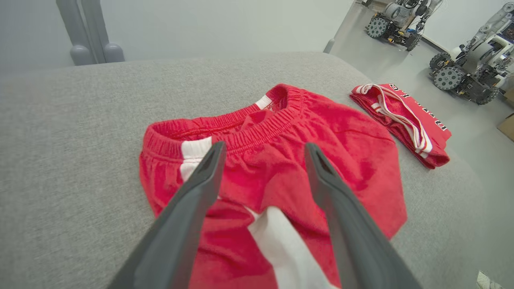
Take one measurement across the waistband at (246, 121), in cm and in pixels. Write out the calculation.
Real span: about 14.7 cm
Edge pixels: (149, 152), (303, 104)
Span in pixels = sqrt((303 - 149)^2 + (152 - 104)^2) = 161 px
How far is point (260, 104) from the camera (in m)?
0.25
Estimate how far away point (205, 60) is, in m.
0.32
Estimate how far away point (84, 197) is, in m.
0.14
